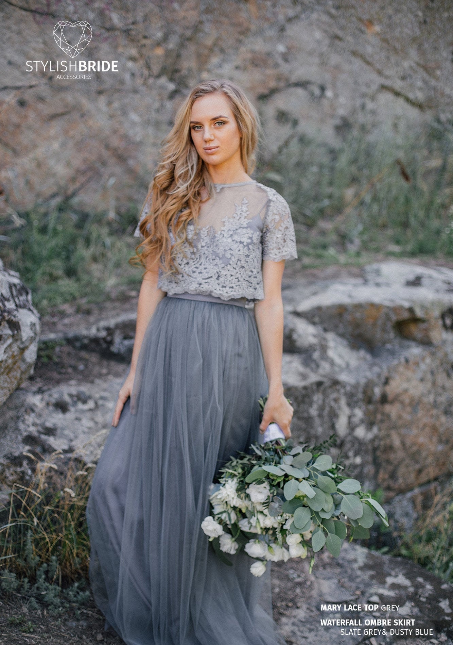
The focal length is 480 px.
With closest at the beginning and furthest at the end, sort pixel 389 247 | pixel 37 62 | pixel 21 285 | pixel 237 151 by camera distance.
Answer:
pixel 237 151 → pixel 21 285 → pixel 37 62 → pixel 389 247

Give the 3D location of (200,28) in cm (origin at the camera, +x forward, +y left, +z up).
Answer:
(436, 23, 266)

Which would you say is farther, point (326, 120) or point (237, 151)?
point (326, 120)

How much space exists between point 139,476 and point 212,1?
4285 mm

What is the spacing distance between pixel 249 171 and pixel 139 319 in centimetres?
82

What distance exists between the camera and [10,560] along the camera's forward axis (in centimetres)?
211

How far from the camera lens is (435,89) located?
5.43 m

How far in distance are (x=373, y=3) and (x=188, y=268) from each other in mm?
4660

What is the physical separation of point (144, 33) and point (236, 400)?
11.9ft

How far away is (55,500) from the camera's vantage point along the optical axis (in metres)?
2.22

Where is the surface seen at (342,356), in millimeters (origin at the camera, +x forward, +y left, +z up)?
(3312, -795, -235)

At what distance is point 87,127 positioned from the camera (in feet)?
13.3

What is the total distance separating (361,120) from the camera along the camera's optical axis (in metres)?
5.30

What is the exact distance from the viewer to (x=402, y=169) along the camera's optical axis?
205 inches

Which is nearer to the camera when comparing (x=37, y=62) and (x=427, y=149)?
(x=37, y=62)

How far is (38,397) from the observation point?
2486 millimetres

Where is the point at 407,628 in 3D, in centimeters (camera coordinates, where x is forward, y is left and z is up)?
(218, -82, -138)

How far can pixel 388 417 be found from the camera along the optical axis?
322 cm

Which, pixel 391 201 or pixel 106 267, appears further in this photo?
pixel 391 201

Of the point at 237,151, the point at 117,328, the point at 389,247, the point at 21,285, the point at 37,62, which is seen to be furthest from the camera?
the point at 389,247

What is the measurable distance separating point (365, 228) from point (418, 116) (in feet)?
5.24

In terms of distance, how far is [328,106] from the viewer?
5133 millimetres

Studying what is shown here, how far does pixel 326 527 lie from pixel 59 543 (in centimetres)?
129
